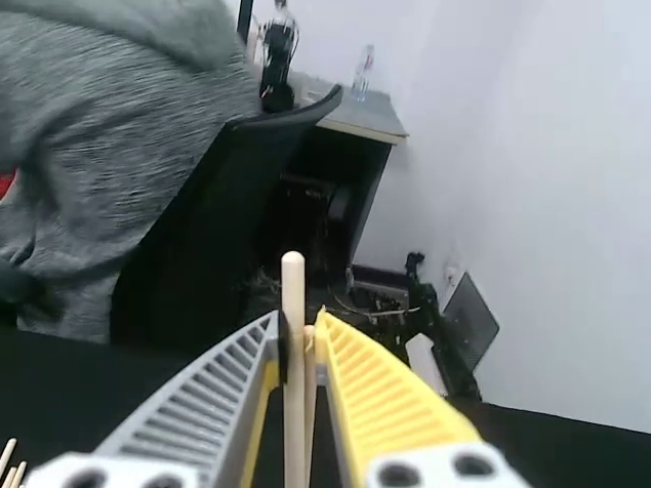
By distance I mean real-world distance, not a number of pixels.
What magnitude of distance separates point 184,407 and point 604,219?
1.15 m

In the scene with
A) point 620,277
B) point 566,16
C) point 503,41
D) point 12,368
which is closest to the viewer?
point 12,368

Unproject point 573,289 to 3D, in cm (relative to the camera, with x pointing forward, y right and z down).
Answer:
(111.8, 58.4, 10.7)

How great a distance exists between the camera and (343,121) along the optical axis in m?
1.55

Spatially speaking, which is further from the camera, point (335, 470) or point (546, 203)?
point (546, 203)

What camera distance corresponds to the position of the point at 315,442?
460 mm

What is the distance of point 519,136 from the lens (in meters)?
1.42

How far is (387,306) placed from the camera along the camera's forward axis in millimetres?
2182

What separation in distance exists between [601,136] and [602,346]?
1.530 feet

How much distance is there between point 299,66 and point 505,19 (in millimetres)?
774

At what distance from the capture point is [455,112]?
181.7cm

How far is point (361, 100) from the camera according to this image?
1853mm

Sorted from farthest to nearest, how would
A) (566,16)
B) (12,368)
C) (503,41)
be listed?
1. (503,41)
2. (566,16)
3. (12,368)

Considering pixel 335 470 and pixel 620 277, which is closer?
pixel 335 470

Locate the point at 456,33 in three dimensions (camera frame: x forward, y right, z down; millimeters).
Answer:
(1713, 478, -769)

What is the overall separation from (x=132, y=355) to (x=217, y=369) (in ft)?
1.43

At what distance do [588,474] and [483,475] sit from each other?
56.3 cm

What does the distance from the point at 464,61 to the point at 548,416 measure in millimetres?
1473

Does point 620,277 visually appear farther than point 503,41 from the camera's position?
No

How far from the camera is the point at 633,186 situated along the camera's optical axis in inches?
38.22

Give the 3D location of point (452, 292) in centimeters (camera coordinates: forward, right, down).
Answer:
(180.7, 48.8, 18.7)

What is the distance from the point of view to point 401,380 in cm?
9.9

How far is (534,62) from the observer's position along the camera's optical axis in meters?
1.38
